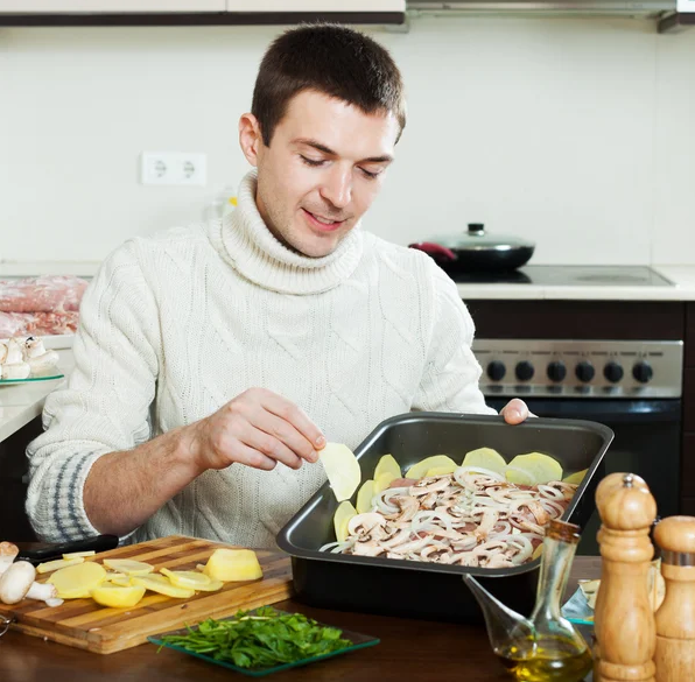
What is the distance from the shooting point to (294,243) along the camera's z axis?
1.71 meters

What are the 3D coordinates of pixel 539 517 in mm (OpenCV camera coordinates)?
(211, 193, 1213)

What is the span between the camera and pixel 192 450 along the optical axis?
55.1 inches

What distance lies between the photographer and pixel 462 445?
1471 millimetres

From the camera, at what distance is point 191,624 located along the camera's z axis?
1.08 meters

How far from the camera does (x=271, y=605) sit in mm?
1147

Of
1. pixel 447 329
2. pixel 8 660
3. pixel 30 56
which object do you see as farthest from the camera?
pixel 30 56

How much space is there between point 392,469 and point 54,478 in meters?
0.46

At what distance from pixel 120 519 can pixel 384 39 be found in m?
2.25

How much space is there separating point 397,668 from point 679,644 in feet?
0.82

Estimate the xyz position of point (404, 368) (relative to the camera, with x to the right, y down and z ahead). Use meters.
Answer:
(0.10, 0.05, 1.85)

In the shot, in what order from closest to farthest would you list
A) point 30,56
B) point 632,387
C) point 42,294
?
point 42,294
point 632,387
point 30,56

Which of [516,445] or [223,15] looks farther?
[223,15]

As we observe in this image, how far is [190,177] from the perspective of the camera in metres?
3.42

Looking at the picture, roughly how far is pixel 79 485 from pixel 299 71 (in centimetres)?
67

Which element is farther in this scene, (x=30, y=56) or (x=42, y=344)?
(x=30, y=56)

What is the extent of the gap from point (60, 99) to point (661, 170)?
1.87m

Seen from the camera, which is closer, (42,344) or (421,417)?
(421,417)

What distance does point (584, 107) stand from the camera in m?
3.37

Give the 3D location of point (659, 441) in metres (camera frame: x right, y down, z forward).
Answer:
(0.81, 0.26, 2.85)

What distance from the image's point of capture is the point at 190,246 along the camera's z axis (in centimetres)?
180

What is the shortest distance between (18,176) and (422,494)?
2513 mm

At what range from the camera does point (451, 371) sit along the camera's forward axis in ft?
6.23
